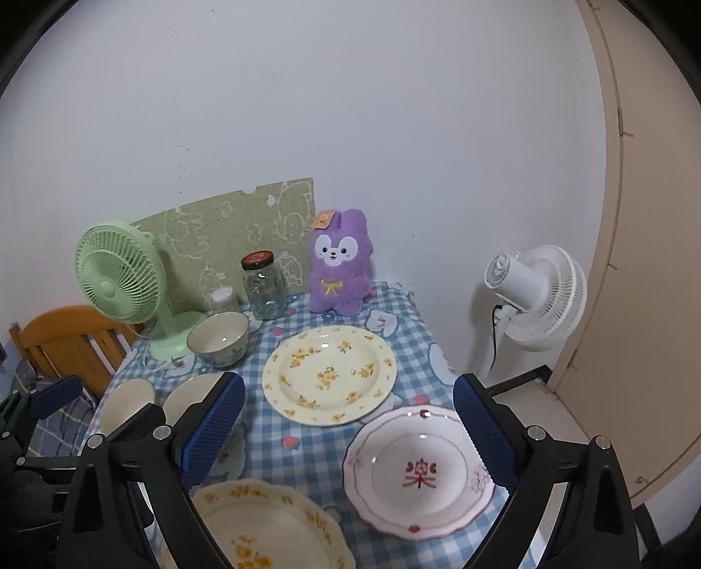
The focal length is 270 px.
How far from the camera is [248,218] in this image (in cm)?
55.1

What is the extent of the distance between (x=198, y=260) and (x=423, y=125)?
2.013 feet

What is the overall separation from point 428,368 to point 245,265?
1.300 ft

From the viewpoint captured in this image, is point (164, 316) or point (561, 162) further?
point (561, 162)

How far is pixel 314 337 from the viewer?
1.538ft

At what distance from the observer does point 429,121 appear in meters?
0.498

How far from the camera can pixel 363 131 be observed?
49.6 cm

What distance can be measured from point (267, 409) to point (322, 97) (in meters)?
0.595

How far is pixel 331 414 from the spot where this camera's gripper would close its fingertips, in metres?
0.227

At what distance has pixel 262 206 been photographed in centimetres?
54.5

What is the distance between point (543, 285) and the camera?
0.534 m

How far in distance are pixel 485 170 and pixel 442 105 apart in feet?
0.669

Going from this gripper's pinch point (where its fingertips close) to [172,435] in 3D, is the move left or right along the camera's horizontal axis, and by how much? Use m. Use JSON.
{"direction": "left", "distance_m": 0.056}

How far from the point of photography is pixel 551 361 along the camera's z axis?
3.468 feet

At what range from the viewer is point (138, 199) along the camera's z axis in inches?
18.22

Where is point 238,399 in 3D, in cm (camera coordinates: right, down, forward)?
(-4.7, 4.2, 10.2)

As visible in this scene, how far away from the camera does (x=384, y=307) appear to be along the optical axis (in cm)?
57.8

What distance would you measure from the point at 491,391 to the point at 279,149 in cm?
124.9

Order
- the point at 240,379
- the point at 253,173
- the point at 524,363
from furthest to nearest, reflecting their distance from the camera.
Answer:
the point at 524,363 > the point at 253,173 > the point at 240,379

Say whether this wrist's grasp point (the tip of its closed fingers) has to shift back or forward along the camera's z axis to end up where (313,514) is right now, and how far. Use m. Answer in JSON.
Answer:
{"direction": "forward", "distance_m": 0.081}

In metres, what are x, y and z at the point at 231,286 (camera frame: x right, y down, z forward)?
(-0.287, -0.037, 0.622)

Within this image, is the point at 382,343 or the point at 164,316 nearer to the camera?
the point at 382,343

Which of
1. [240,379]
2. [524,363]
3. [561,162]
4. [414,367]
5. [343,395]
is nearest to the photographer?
[240,379]

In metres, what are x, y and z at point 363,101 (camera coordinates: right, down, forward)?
(0.033, -0.424, 0.460)

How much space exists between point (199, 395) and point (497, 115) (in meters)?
0.882

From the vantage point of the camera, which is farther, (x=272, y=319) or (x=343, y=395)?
(x=272, y=319)

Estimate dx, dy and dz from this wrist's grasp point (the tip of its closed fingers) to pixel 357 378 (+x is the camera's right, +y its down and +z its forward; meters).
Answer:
(0.014, 0.085, 0.278)
